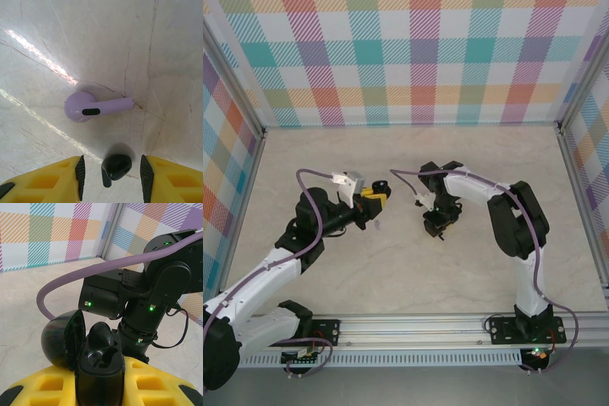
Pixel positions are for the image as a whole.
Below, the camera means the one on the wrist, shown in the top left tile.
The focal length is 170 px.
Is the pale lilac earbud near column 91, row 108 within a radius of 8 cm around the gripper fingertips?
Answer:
Yes
